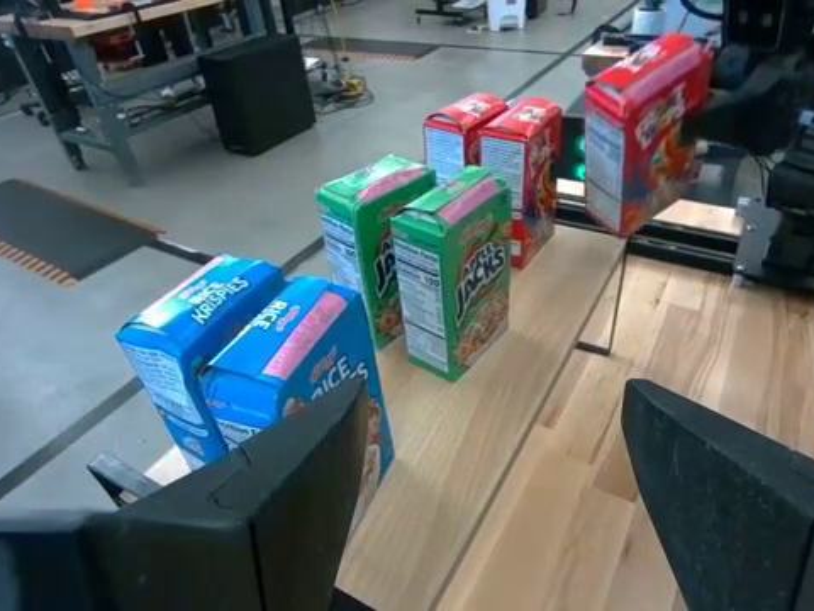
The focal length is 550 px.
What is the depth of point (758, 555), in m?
0.066
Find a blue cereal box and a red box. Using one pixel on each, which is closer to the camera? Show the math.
Blue cereal box: pixel (187, 325), depth ≈ 24.4 cm
Red box: pixel (523, 134), depth ≈ 41.2 cm
Depths: 24.4 < 41.2
Answer: blue cereal box
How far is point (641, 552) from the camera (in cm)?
42.8
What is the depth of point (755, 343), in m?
0.606
